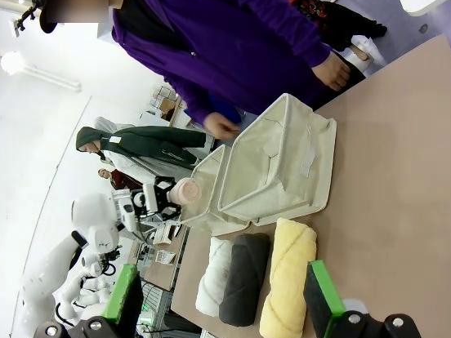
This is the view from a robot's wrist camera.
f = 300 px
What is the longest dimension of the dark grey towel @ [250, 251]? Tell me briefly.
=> Best guess, 0.209 metres.
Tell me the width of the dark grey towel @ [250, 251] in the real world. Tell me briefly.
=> Just about 0.080 metres.
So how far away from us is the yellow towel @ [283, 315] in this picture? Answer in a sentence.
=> The camera is 0.465 metres from the yellow towel @ [283, 315].
